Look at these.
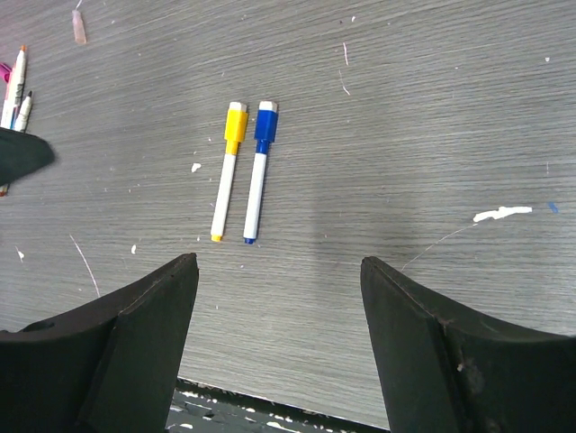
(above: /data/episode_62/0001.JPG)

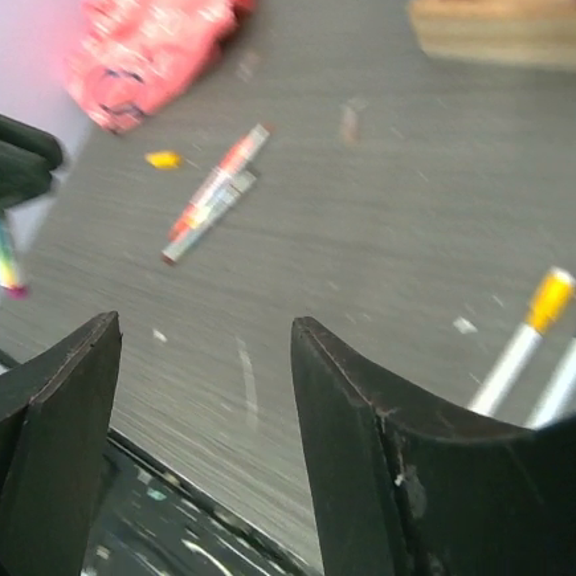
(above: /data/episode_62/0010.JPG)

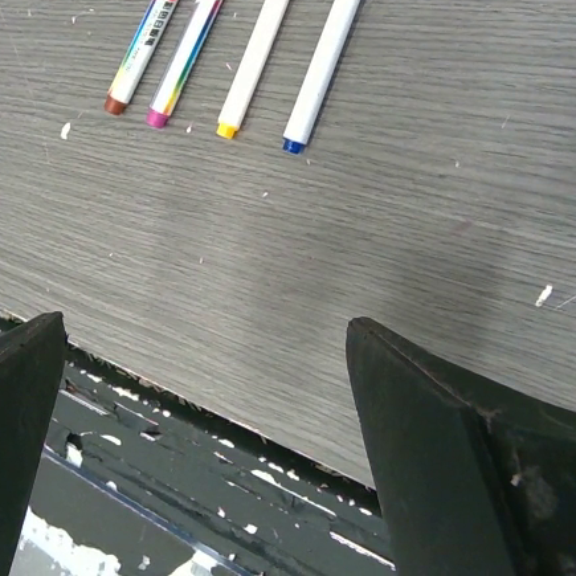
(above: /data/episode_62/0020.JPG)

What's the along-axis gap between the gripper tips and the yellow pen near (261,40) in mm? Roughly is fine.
Still 124mm.
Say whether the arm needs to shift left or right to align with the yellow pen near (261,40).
Should be right.
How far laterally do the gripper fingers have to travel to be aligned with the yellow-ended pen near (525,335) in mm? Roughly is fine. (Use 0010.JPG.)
Estimate: 201mm to the right.
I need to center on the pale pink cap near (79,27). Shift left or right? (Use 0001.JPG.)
I'm going with left.
